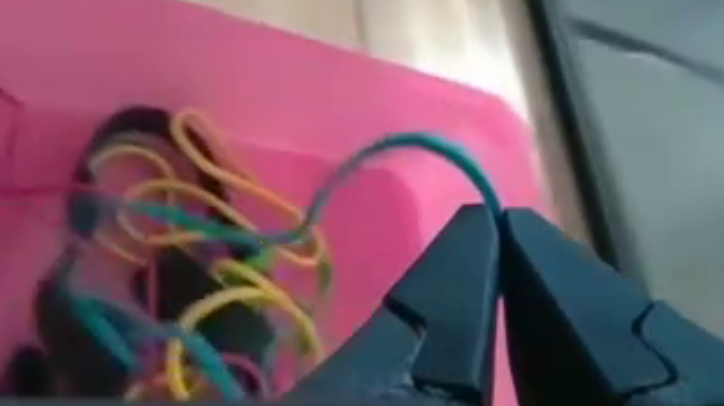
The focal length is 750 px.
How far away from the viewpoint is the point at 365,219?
1.117 ft

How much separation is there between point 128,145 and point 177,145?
1.8 cm

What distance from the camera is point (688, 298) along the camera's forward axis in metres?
1.974

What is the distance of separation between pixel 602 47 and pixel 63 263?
2219mm

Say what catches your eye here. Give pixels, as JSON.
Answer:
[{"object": "teal rubber band", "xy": [432, 142]}]

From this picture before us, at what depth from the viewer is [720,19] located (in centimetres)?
281.3

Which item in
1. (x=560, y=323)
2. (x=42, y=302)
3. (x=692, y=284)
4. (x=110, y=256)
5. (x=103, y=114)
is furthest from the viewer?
(x=692, y=284)

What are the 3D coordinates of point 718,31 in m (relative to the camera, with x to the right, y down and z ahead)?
(1.379, -0.659, 2.750)

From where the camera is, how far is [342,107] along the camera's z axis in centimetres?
30.7

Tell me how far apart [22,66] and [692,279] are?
2048mm

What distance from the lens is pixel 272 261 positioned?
282mm

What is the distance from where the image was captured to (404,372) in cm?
6.3

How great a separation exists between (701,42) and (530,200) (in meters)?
2.685

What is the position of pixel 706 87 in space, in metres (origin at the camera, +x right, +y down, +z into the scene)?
(1.221, -0.406, 2.543)

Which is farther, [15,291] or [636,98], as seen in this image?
[636,98]

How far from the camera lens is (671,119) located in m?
2.311

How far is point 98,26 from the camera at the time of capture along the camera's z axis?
243 millimetres

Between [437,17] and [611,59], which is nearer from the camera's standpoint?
[437,17]
